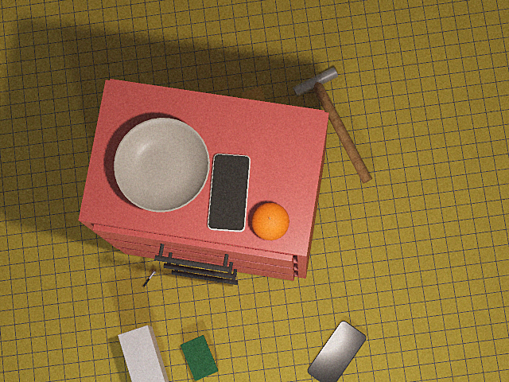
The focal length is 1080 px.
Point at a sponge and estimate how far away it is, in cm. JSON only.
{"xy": [200, 357], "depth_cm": 247.4}
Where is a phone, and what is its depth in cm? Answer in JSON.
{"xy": [229, 192], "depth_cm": 211.0}
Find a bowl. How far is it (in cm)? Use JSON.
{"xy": [161, 165], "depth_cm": 213.0}
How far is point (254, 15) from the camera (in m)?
2.641
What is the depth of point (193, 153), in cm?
212.3
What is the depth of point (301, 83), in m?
2.581
